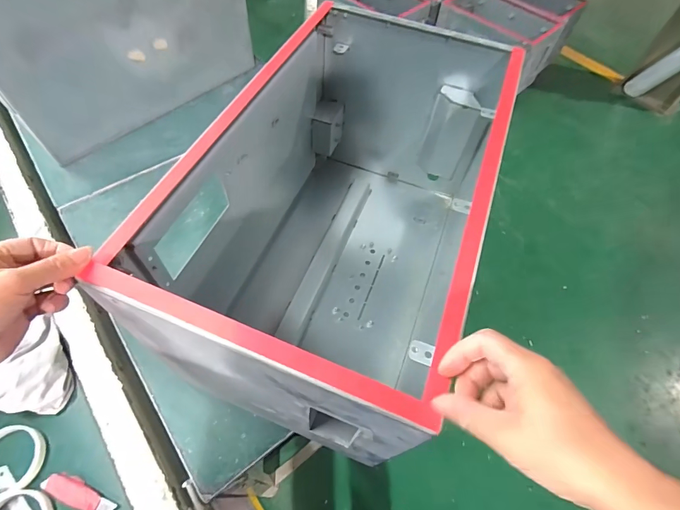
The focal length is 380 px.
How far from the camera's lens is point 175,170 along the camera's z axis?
37.1cm

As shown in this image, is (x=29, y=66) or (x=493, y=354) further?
(x=29, y=66)

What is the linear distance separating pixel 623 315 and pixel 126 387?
5.469ft

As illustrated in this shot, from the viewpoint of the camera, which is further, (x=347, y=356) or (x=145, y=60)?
(x=145, y=60)

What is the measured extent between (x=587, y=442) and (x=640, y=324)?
161.5cm

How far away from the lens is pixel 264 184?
580mm

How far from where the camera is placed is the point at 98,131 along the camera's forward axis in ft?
2.54

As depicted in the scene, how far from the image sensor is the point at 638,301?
1484mm

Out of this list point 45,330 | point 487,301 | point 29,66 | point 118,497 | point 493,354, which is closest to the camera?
point 493,354

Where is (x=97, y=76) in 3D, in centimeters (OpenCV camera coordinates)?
(-47.2, -34.7, 72.0)

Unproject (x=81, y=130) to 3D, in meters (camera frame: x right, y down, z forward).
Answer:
(-0.525, -0.252, 0.748)

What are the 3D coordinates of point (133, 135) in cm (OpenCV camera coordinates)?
(-46.7, -26.9, 83.8)

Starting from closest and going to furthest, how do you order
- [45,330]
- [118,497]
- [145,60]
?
[118,497] → [45,330] → [145,60]

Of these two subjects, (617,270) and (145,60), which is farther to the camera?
(617,270)

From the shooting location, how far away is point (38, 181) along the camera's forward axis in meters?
0.77

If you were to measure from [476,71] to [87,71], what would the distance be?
703mm

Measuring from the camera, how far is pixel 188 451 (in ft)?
1.68

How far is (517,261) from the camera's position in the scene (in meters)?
1.53

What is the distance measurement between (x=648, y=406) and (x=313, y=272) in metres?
1.34

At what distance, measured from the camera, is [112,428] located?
1.678 ft

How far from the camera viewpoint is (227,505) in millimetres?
653

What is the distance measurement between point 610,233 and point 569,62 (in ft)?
3.98

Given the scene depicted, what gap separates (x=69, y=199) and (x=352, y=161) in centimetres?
60.2
